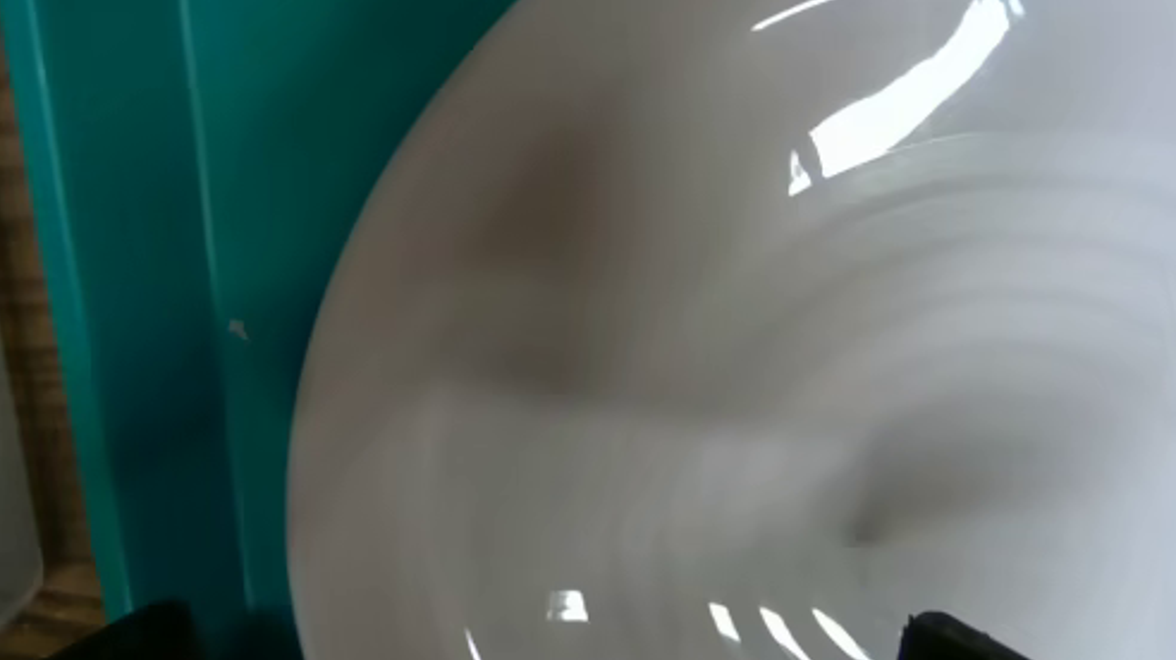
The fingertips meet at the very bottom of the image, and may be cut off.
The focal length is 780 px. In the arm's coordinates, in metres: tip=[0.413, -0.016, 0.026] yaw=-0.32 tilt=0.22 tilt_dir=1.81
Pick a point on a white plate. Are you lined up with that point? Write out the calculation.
White plate: pixel (813, 350)
Going straight down, the gripper lands at: (563, 548)
Error right in the image ~ 0.034 m
Error up in the image ~ 0.032 m
Image right, in the arm's axes = (cos(yaw), sin(yaw)) = (cos(-0.32), sin(-0.32)) = (0.949, -0.315)
Image up, in the arm's axes = (-sin(yaw), cos(yaw)) = (0.315, 0.949)
Move = error right * image right + error up * image up = 0.034 * (0.949, -0.315) + 0.032 * (0.315, 0.949) = (0.042, 0.020) m
Target = tip + move = (0.413, -0.016) + (0.042, 0.020) = (0.455, 0.004) m
Distance to move = sqrt(0.042**2 + 0.020**2) = 0.047 m
Lined up (within 0.02 m)? 0.047 >= 0.02, so no
